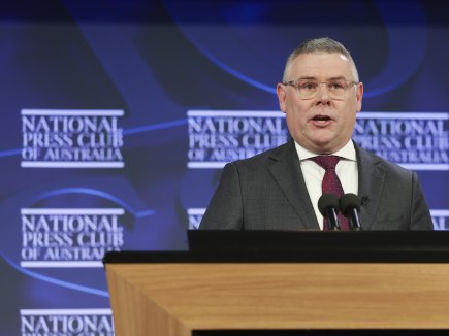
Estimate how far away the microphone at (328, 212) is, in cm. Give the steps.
Opposite edges: (327, 193), (328, 230)
Actual size across the view ~ 6.5 cm
Size in the image = sqrt((328 - 327)**2 + (230 - 193)**2) = 37 px
Focal length ~ 3420 px
Depth = focal length * actual size / size in the image = 3420 * 6.5 / 37 = 600.8 cm
